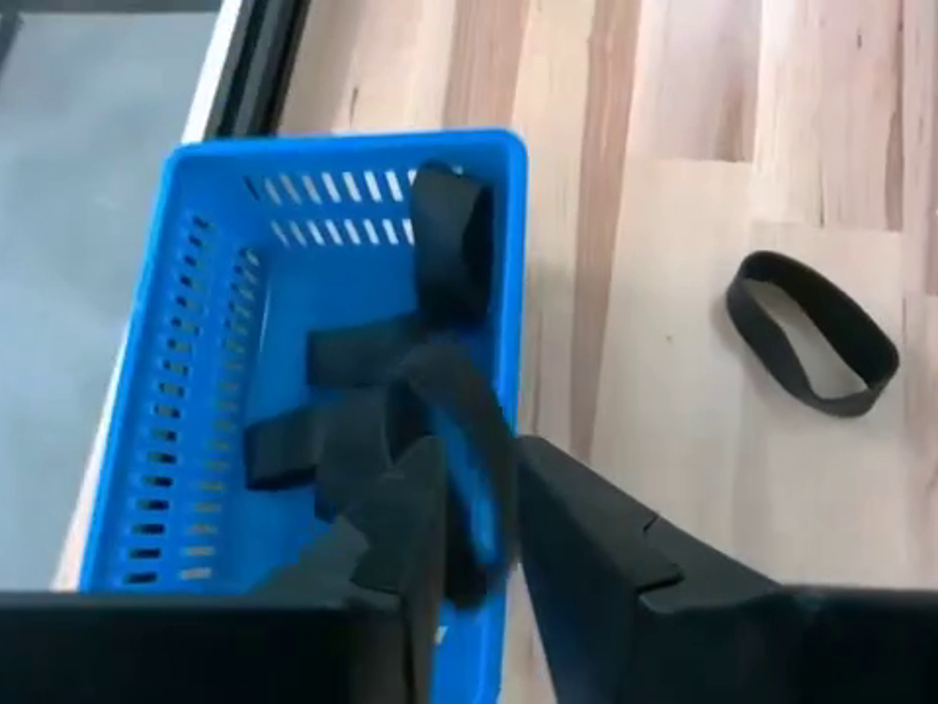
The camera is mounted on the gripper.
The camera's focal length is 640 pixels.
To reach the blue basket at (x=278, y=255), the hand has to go left.
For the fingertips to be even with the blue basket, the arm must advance 5.5 inches.
